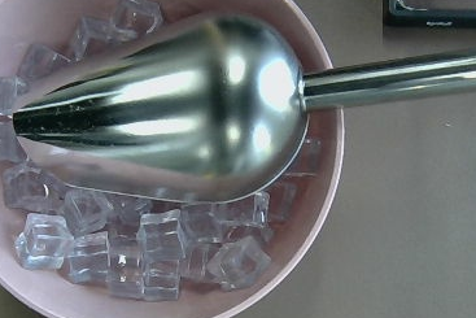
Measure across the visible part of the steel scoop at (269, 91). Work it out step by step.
Actual span ≈ 7.0 cm
Opposite edges: (239, 16), (295, 153)
Apparent span = √((295 - 239)² + (153 - 16)²) = 148 px
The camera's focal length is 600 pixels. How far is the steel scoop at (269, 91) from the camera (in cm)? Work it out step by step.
Distance = focal length · actual span / apparent span = 600 · 7.0 / 148 = 28.4 cm
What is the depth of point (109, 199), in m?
0.330
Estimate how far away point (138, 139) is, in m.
0.293
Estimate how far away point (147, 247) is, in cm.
33.3
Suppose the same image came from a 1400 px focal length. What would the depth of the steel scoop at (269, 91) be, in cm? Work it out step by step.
Distance = focal length · actual span / apparent span = 1400 · 7.0 / 148 = 66.2 cm
